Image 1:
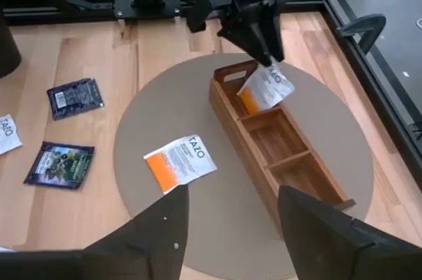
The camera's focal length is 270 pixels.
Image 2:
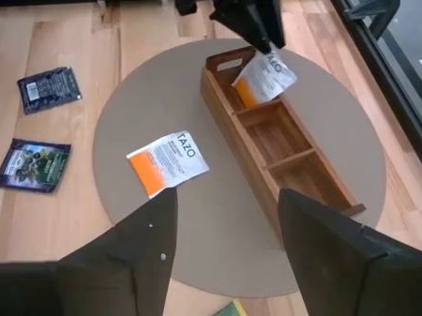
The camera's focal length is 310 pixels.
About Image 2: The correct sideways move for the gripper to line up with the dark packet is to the left.
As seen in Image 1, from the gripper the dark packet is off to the left.
